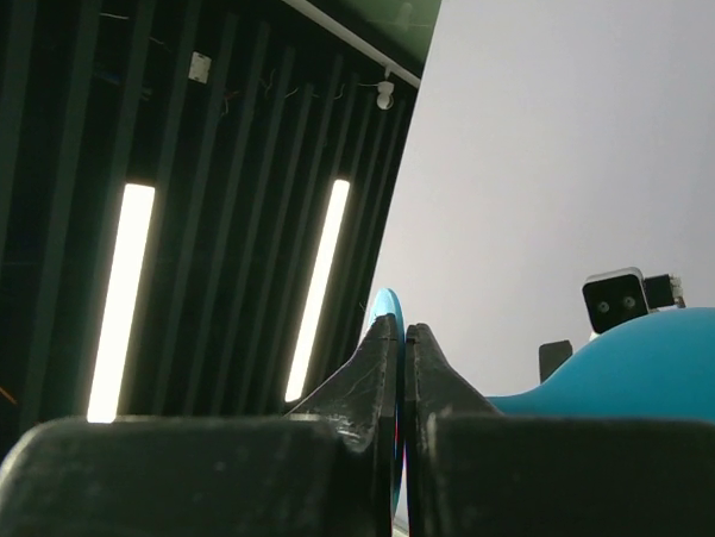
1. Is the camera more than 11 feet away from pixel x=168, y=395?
No
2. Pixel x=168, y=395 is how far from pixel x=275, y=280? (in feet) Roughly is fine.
2
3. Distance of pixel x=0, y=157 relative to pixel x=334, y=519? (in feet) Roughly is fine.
5
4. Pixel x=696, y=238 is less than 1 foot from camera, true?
No
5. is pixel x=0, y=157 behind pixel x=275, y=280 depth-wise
No
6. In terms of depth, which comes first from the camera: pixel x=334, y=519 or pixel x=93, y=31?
pixel x=334, y=519
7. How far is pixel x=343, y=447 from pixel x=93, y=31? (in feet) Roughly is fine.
5
